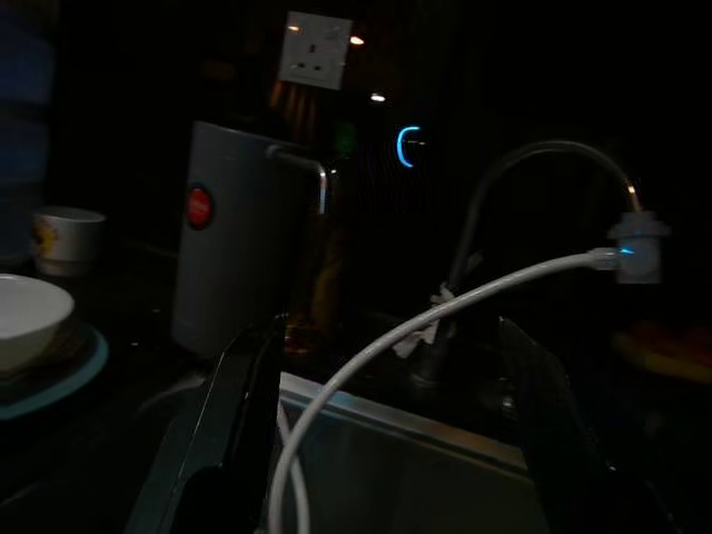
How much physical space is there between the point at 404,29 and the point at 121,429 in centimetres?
50.0

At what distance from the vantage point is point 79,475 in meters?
0.349

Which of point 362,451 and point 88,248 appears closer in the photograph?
point 362,451

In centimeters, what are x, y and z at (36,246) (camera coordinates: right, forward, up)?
(-40.2, 56.7, 1.6)

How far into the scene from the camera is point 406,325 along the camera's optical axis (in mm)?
395

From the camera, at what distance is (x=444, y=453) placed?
447 millimetres

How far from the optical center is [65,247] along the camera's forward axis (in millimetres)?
566

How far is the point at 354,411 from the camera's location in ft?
1.543

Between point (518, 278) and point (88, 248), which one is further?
point (88, 248)

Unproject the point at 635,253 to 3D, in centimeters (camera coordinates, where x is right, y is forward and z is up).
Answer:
(21.9, 35.1, 0.5)

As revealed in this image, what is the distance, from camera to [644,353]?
17.18 inches

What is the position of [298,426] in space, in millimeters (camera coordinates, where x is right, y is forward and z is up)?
(-45, 359, -134)

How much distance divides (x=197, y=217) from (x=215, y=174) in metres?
0.047

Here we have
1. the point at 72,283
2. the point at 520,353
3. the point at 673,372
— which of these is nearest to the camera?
the point at 520,353

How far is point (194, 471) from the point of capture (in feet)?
0.207

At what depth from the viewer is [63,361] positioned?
1.240ft

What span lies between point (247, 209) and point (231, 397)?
1.242ft

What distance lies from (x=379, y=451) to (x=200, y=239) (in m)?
0.279

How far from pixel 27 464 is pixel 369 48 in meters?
0.505

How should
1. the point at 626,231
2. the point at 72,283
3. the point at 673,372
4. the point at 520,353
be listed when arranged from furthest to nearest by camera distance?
the point at 72,283 > the point at 673,372 > the point at 626,231 > the point at 520,353

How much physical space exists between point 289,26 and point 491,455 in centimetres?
52.8

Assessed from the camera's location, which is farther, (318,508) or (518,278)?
(318,508)

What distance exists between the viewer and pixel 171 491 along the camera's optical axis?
6.1 cm
